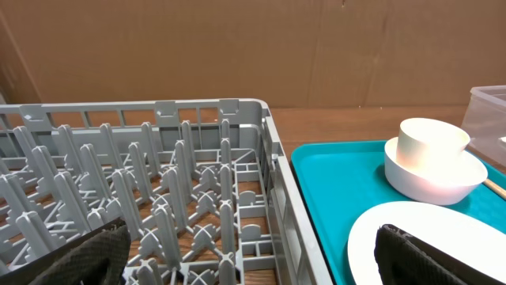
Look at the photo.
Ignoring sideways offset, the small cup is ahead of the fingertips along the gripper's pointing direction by 8.0 in.
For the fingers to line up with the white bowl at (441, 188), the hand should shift 9.0 in to the right.
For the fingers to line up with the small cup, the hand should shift 8.4 in to the right.
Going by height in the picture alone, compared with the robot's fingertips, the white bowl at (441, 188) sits higher.
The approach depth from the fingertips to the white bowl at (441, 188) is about 7.2 in.
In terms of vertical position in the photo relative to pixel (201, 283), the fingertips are further up.
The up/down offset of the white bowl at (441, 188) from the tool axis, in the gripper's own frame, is 4.4 in down.
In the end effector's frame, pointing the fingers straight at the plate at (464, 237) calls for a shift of 9.1 in to the right and 5.7 in down.
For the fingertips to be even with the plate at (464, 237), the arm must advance 5.3 in.
